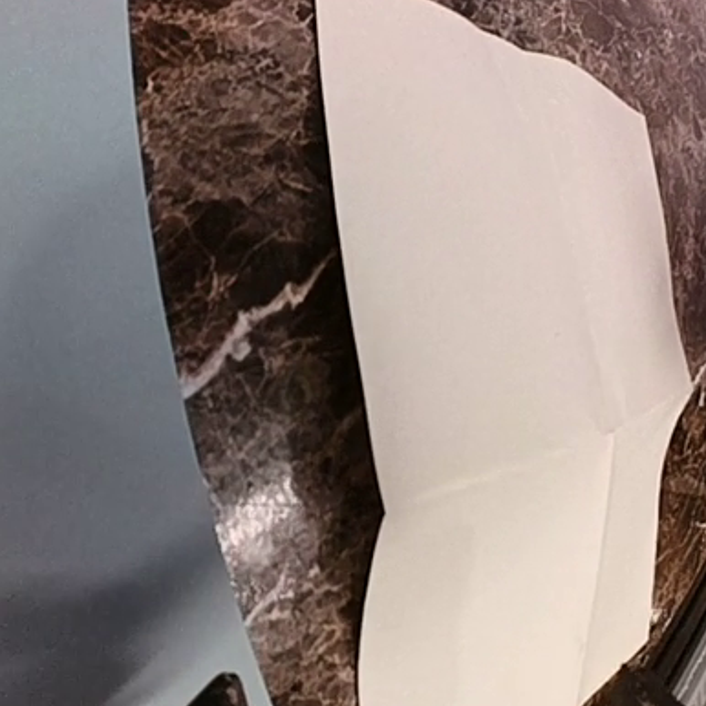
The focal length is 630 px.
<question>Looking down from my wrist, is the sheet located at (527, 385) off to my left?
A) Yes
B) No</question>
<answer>B</answer>
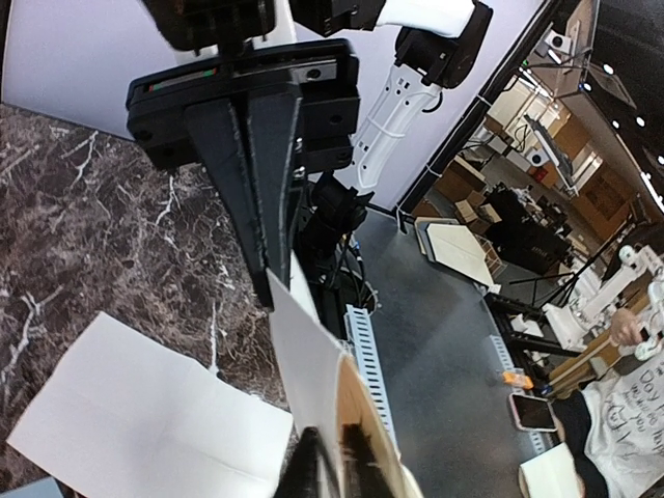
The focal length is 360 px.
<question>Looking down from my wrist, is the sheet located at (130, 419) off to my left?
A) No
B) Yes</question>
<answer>B</answer>
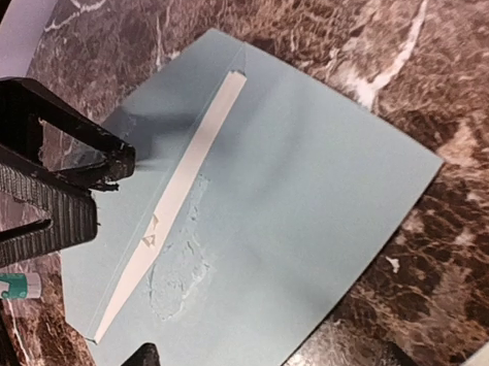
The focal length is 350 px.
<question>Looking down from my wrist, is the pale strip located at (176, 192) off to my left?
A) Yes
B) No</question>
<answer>A</answer>
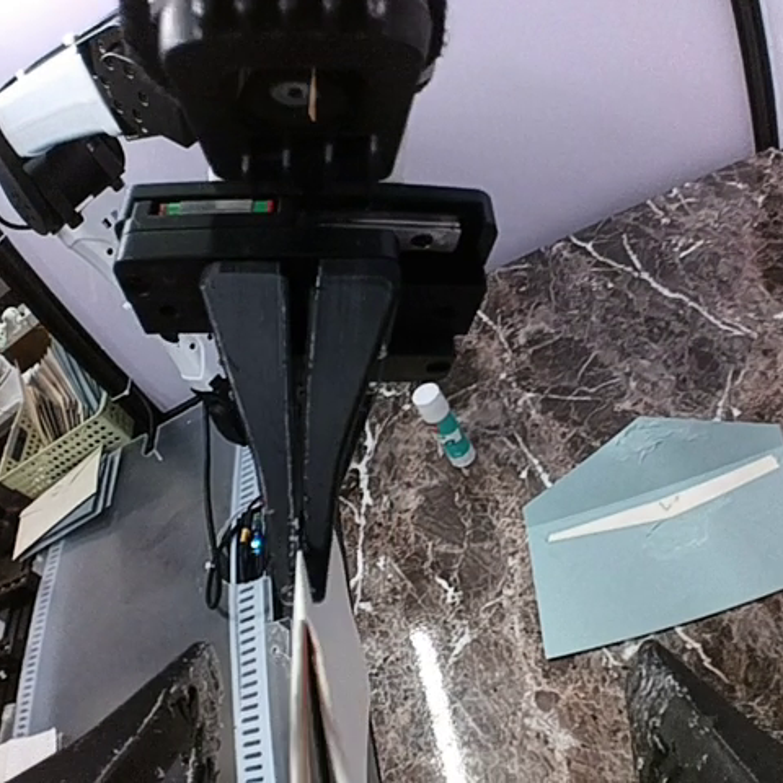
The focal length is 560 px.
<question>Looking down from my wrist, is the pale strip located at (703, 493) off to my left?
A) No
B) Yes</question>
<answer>A</answer>
